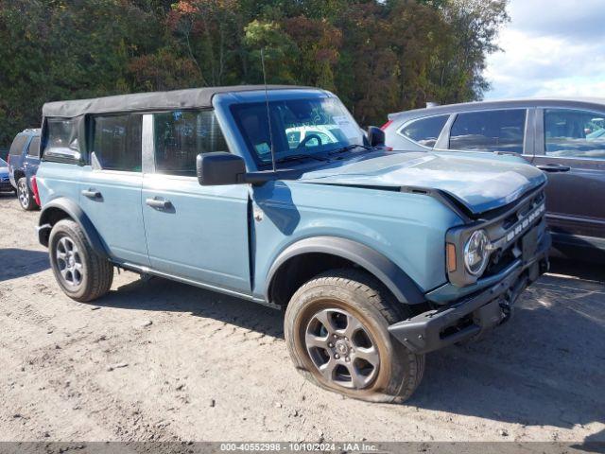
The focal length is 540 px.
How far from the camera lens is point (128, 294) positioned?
5.61 m

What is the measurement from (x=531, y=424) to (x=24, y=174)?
11.6m

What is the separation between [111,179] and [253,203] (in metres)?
1.76

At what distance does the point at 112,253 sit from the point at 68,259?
809 mm

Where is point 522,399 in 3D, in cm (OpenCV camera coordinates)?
(135, 106, 329)

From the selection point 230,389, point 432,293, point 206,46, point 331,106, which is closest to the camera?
point 432,293

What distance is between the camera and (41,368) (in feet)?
13.2

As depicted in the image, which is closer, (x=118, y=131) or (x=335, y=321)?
(x=335, y=321)

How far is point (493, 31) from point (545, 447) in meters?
39.8

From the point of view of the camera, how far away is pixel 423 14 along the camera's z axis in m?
28.4

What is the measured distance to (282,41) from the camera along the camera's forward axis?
2167 centimetres

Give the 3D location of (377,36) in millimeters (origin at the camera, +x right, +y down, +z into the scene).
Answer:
(3902, -9889, 27922)

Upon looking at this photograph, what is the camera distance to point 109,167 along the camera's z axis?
16.0 ft

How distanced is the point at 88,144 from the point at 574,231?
470 centimetres

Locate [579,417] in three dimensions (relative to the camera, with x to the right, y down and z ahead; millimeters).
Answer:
(1590, 1092, 3082)

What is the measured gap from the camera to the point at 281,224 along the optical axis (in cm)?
348

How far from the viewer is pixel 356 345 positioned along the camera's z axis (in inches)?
130

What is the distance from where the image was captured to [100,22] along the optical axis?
19500 millimetres

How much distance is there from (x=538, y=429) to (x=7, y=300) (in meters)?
5.15

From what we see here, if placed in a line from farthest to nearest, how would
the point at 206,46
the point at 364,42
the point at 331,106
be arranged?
1. the point at 364,42
2. the point at 206,46
3. the point at 331,106

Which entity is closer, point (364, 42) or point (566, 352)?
point (566, 352)

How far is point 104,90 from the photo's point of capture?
19969 mm
